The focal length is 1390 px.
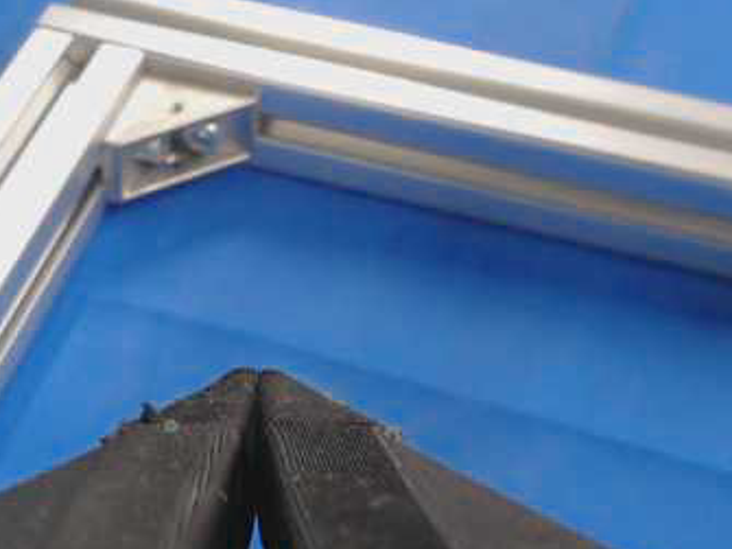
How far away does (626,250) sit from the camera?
1.113 feet

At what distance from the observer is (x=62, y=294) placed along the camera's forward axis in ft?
1.01

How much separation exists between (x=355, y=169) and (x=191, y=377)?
0.241ft

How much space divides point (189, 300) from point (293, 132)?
55 mm

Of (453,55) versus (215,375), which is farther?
(453,55)

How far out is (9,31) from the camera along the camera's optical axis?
37.8 cm

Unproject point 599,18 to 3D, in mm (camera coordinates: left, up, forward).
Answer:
(-67, 74, 415)

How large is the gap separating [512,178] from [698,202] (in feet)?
0.14

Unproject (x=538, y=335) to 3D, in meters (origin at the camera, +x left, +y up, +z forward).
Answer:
(-0.039, -0.014, 0.318)

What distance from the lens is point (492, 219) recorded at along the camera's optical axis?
1.121 ft

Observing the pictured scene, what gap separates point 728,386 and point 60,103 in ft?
0.53

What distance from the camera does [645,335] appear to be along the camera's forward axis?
12.69 inches

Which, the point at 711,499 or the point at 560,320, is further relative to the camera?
the point at 560,320

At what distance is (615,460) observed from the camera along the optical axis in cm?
29.5

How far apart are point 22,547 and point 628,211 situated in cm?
26.6

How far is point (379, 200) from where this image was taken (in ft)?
1.13

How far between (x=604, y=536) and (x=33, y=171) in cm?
14.1

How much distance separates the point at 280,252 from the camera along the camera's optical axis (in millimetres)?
327

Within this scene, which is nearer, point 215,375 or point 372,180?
point 215,375

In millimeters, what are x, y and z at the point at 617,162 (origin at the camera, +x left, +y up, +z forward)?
(-57, 25, 325)

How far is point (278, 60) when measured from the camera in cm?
33.6
